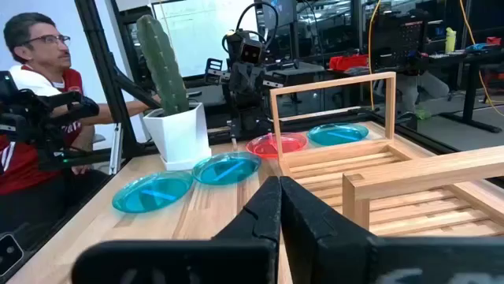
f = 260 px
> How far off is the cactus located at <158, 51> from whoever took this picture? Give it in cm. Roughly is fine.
Somewhere near 55cm.
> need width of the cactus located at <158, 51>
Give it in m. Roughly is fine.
That'd be about 0.06m.
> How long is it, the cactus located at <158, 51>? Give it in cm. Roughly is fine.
It measures roughly 22cm.
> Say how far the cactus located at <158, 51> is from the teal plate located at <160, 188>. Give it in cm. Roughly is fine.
I'd say 29cm.
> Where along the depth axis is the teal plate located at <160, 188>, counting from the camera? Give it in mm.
539mm, roughly.
